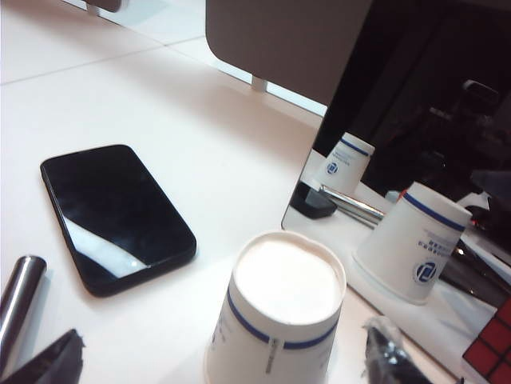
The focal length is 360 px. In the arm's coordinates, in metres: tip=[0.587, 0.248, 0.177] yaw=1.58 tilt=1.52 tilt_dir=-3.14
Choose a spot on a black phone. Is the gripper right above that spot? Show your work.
Black phone: at (116, 212)
Spot straight below the gripper: below the image
Gap right in the image ≈ -0.094 m
Gap up in the image ≈ 0.166 m
Image right, in the arm's axes = (cos(yaw), sin(yaw)) = (cos(1.58), sin(1.58)) = (-0.009, 1.000)
Image up, in the arm's axes = (-sin(yaw), cos(yaw)) = (-1.000, -0.009)
Move = gap right * image right + gap up * image up = -0.094 * (-0.009, 1.000) + 0.166 * (-1.000, -0.009) = (-0.165, -0.095) m
Target = tip + move = (0.587, 0.248) + (-0.165, -0.095) = (0.422, 0.153) m
Length of the move = sqrt((-0.165)^2 + (-0.095)^2) = 0.190 m
Lined up (within 0.02 m)? 0.190 >= 0.02, so no
